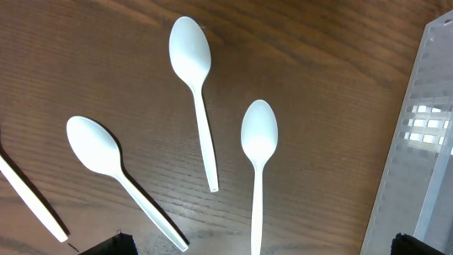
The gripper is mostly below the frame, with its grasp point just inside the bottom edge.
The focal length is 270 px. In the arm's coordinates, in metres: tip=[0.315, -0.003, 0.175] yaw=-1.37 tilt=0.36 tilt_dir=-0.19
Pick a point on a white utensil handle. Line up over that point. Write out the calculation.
White utensil handle: at (33, 202)
Going straight down, the gripper lands at: (233, 162)
Gap right in the image ~ -0.192 m
Gap up in the image ~ -0.036 m
Image right, in the arm's axes = (cos(yaw), sin(yaw)) = (cos(-1.37), sin(-1.37)) = (0.199, -0.980)
Image up, in the arm's axes = (-sin(yaw), cos(yaw)) = (0.980, 0.199)
Move = gap right * image right + gap up * image up = -0.192 * (0.199, -0.980) + (-0.036) * (0.980, 0.199) = (-0.073, 0.181) m
New position = tip + move = (0.315, -0.003) + (-0.073, 0.181) = (0.242, 0.178) m
Length of the move = sqrt((-0.073)**2 + 0.181**2) = 0.195 m
Lined up before the move (within 0.02 m)? 0.195 >= 0.02, so no
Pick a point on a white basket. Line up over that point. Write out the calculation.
White basket: at (452, 198)
Going straight down, the gripper lands at: (233, 162)
Gap right in the image ~ 0.252 m
Gap up in the image ~ -0.045 m
Image right, in the arm's axes = (cos(yaw), sin(yaw)) = (cos(-1.37), sin(-1.37)) = (0.199, -0.980)
Image up, in the arm's axes = (-sin(yaw), cos(yaw)) = (0.980, 0.199)
Move = gap right * image right + gap up * image up = 0.252 * (0.199, -0.980) + (-0.045) * (0.980, 0.199) = (0.006, -0.256) m
New position = tip + move = (0.315, -0.003) + (0.006, -0.256) = (0.321, -0.259) m
Length of the move = sqrt(0.006**2 + (-0.256)**2) = 0.256 m
Lined up before the move (within 0.02 m)? 0.256 >= 0.02, so no
